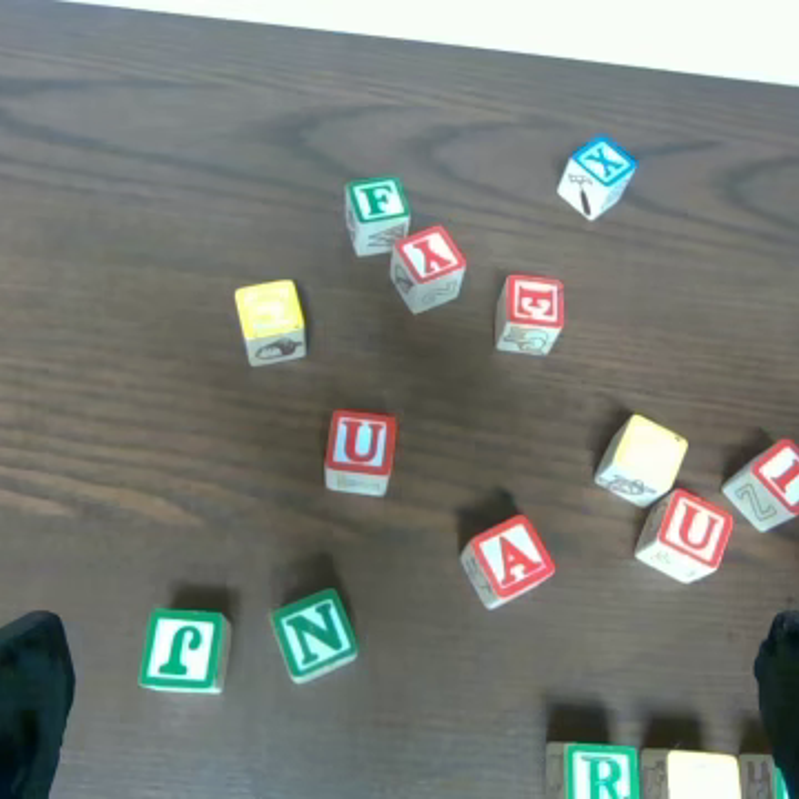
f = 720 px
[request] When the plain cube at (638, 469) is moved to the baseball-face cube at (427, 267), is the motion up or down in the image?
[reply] Up
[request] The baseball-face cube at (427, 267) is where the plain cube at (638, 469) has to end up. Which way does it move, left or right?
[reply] Left
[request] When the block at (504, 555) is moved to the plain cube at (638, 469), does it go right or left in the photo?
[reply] Right
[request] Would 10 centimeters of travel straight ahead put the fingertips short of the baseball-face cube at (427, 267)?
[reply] Yep
